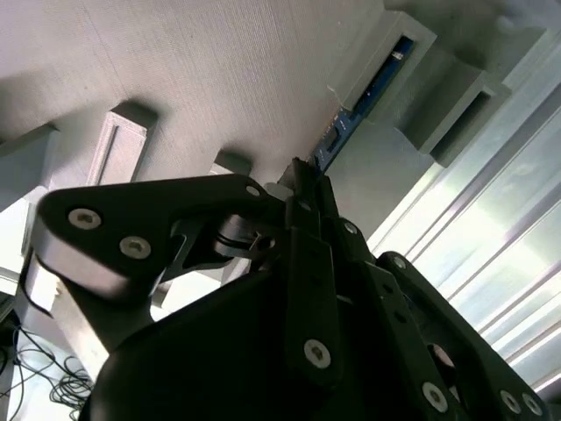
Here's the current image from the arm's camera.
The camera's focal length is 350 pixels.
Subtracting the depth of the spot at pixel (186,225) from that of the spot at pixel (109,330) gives -28 mm.
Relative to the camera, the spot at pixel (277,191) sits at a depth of 132 mm.
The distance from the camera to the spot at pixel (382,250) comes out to 195 mm.
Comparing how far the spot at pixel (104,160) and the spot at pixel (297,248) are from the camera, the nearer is the spot at pixel (297,248).
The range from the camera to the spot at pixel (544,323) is 222 mm.
